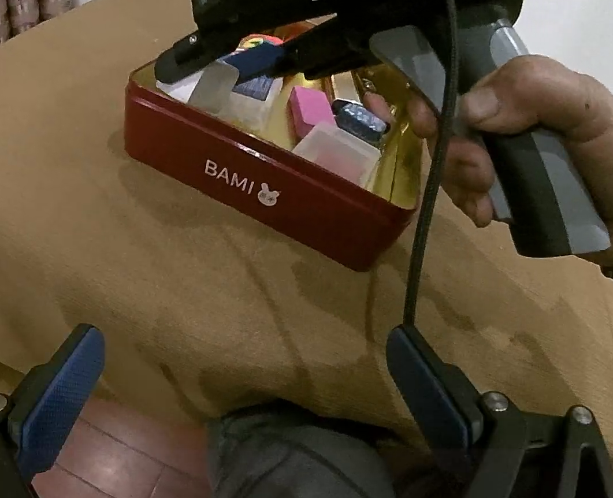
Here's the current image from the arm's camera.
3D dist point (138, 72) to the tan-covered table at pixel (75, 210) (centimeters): 8.3
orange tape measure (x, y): Orange tape measure not found.
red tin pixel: (249, 181)
